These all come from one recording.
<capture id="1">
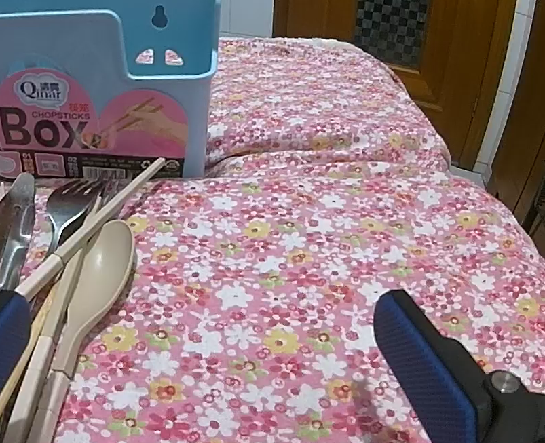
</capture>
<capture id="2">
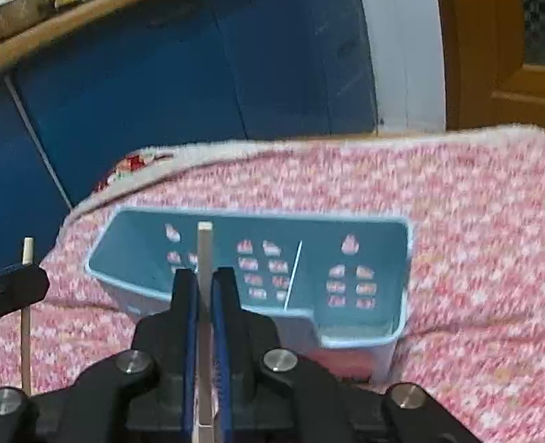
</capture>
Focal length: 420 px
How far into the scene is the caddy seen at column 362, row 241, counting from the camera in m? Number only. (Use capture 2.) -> 0.249
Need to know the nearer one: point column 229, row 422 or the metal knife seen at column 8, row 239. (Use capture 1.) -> point column 229, row 422
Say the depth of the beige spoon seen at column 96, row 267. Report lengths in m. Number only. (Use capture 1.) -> 0.168
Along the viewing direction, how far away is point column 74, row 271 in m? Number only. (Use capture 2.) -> 0.411
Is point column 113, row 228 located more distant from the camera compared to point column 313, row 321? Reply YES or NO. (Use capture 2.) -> YES
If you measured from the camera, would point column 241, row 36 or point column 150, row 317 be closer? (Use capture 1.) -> point column 150, row 317
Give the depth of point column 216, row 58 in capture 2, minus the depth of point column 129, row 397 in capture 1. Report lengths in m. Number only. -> 0.738
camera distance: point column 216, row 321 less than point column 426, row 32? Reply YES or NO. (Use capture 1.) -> YES
